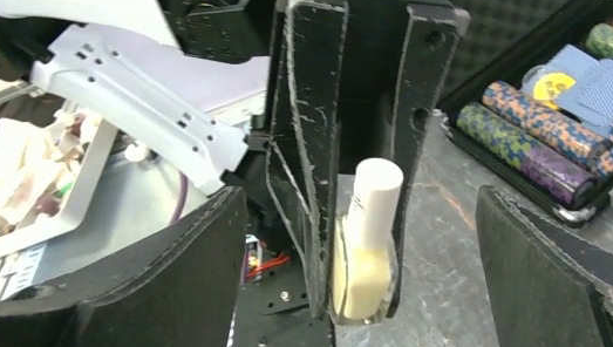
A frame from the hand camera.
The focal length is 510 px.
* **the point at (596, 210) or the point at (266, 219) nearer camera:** The point at (596, 210)
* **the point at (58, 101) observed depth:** 120 cm
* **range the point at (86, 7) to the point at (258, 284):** 35 cm
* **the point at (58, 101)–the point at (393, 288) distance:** 118 cm
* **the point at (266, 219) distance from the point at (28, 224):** 48 cm
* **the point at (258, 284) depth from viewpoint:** 60 cm
